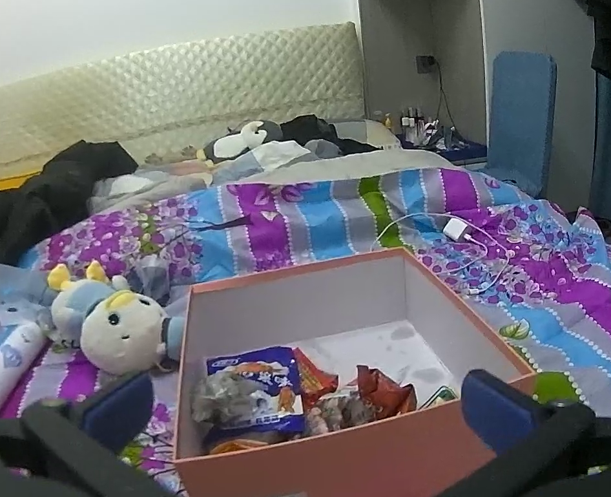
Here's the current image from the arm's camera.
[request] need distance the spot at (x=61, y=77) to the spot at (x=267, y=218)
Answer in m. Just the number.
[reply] 1.58
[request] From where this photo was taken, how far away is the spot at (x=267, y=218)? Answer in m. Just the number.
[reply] 0.97
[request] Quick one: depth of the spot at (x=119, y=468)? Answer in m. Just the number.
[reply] 0.06
